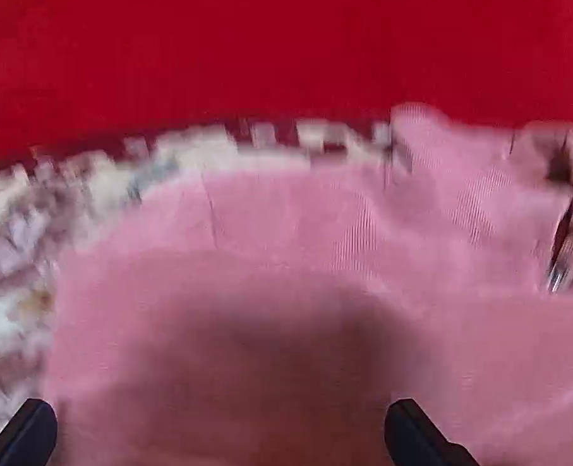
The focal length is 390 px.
- Out of pixel (234,40) and pixel (189,448), which is closer in?
- Out of pixel (234,40) and pixel (189,448), closest to the camera is pixel (189,448).
- Out of pixel (517,284) and pixel (277,38), which is closer in?
- Out of pixel (517,284) and pixel (277,38), closest to the camera is pixel (517,284).
- Out of pixel (228,162) and pixel (45,177), which is closer in?
- Out of pixel (228,162) and pixel (45,177), closest to the camera is pixel (228,162).
- Estimate the distance between the camera and pixel (136,184).
- The distance between the lens and pixel (136,184) is 265mm.
- need distance pixel (234,40) to pixel (228,162)
- distance from pixel (234,40) to pixel (228,162) is roughly 179mm
